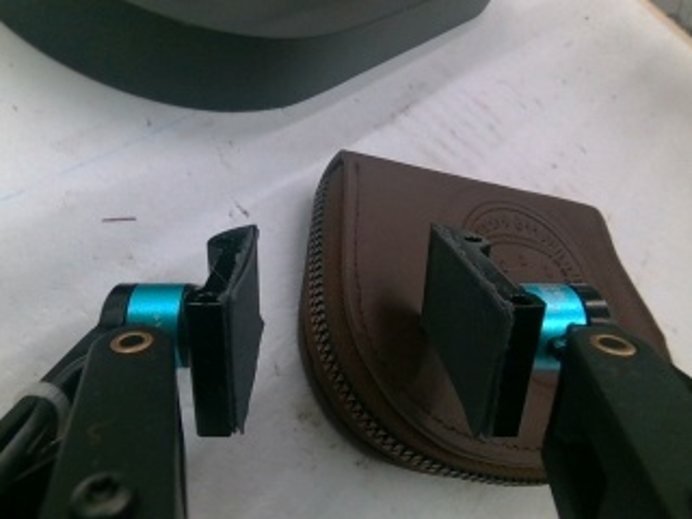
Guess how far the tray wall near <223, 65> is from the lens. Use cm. 13.6 cm
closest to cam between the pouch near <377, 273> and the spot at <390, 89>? The pouch near <377, 273>
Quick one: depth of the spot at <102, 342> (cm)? 6.5 cm
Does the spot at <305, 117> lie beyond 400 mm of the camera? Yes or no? No
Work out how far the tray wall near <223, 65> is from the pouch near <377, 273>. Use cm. 7.8 cm
